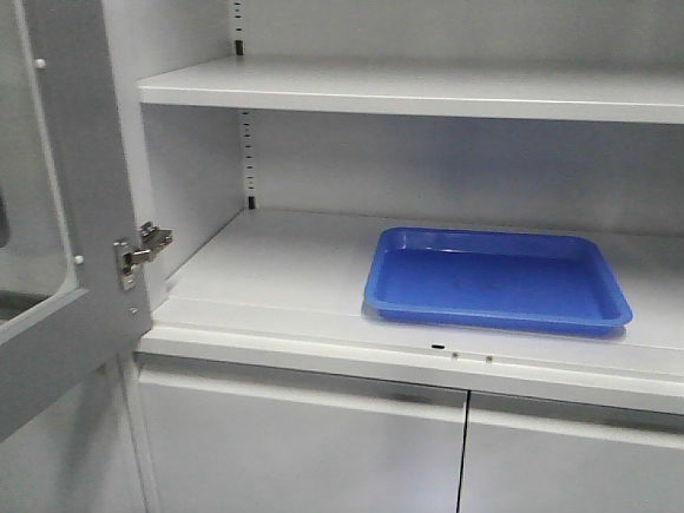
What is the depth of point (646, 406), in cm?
65.1
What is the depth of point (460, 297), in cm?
80.0
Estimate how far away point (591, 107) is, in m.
0.615
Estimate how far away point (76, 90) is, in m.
0.572
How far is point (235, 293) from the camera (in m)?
0.816
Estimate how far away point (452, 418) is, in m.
0.710
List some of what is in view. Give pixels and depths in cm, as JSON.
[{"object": "blue plastic tray", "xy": [569, 280], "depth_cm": 84.1}]
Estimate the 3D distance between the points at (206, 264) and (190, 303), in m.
0.121
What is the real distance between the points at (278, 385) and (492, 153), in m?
0.552
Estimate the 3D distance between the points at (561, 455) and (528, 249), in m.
0.338
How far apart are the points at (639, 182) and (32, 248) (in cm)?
92.7
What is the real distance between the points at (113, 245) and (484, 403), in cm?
46.8
